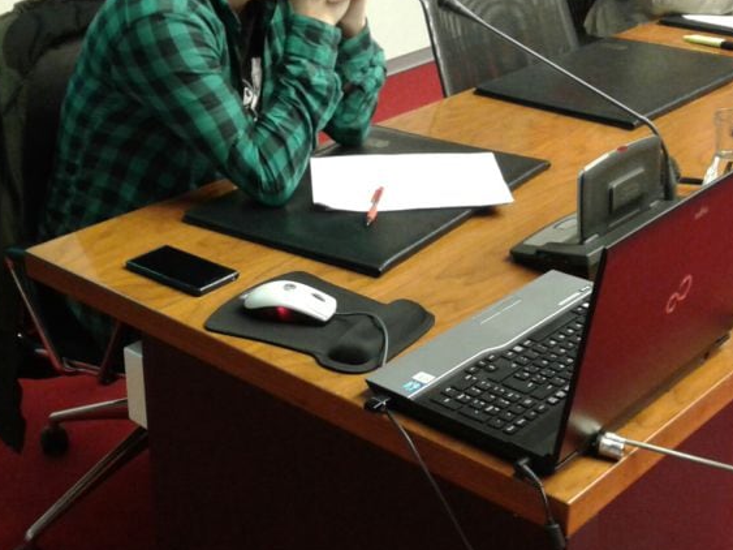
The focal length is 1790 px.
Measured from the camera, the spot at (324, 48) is 2.6 metres away.
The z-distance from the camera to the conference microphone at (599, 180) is 2.3 metres.
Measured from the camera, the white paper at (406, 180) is 2.6 metres away.
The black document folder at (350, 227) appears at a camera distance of 2.4 metres.
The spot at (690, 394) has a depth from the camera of 2.1 metres.
